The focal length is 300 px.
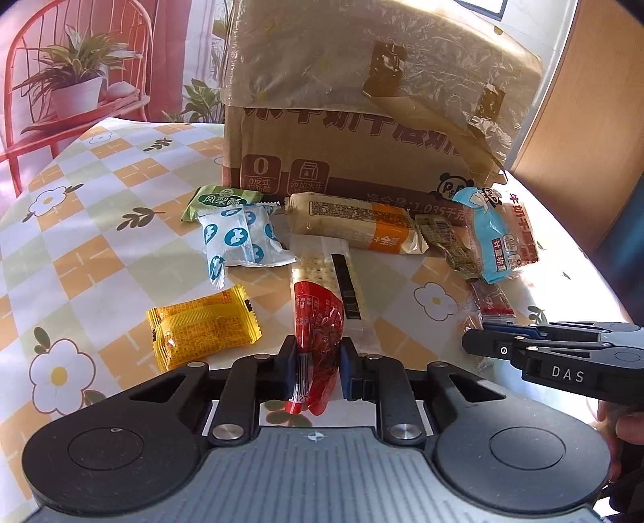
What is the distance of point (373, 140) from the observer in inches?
9.55

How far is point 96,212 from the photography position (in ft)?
0.76

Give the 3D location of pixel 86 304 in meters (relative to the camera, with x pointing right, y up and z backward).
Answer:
(-0.165, -0.023, -0.168)

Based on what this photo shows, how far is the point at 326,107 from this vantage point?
213 millimetres

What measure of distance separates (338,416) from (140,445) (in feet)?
0.42

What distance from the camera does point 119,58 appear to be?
18.45 inches

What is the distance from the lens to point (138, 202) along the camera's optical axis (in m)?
0.25

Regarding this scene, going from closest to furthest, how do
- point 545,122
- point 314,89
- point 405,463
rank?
point 405,463 → point 314,89 → point 545,122

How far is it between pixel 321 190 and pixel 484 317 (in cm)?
18.8

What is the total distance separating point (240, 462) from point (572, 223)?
77.6 cm

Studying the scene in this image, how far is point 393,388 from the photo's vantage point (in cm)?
8.0

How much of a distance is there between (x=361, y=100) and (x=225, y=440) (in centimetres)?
23.9

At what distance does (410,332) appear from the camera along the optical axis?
0.21m

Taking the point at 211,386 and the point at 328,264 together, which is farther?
the point at 328,264

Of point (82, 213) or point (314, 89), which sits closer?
point (314, 89)

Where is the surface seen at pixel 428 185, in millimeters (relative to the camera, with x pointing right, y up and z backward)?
(112, 88, -281)

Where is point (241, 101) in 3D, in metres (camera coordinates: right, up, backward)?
(-0.059, 0.134, -0.204)

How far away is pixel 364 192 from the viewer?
0.28 meters

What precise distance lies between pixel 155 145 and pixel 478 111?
38.8 cm

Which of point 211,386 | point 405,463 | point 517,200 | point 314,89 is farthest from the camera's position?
point 517,200

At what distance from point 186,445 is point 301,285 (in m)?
0.10

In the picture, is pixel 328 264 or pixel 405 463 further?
pixel 328 264

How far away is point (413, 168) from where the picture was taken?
26.6cm
